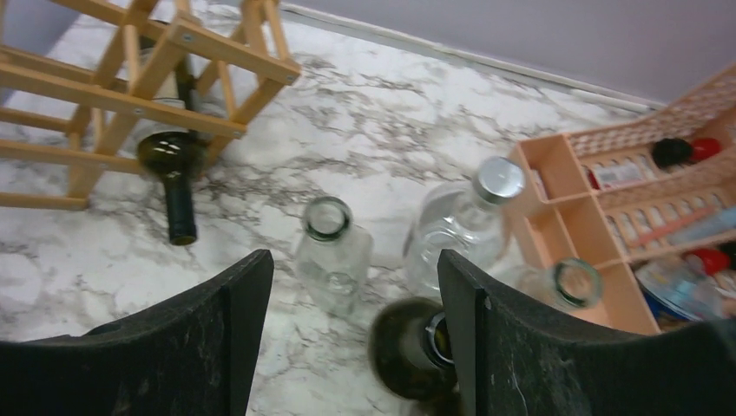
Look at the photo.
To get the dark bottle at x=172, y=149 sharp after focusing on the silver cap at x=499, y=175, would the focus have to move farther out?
yes

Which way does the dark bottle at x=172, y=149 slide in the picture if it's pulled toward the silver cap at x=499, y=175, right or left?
right

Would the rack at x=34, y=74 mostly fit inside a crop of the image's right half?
no

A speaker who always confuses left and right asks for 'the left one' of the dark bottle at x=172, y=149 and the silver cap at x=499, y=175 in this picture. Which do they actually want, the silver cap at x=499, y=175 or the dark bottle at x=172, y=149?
the silver cap

